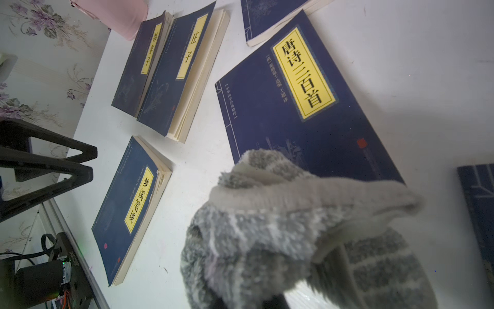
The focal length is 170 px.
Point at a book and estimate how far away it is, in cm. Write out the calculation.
Pixel: (141, 177)
Opposite edges: (103, 263), (153, 151)
Size in pixels = √((153 − 103)² + (263 − 151)²) = 123 px
True size ≈ 19.3 cm
Depth = focal length × true size / size in pixels = 170 × 19.3 / 123 = 26.7 cm
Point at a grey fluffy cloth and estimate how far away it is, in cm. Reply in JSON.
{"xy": [242, 267], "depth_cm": 5.6}
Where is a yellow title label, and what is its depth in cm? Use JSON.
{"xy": [311, 90], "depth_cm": 17.2}
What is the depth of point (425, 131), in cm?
13.0
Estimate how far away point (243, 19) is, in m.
0.23
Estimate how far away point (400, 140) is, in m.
0.14
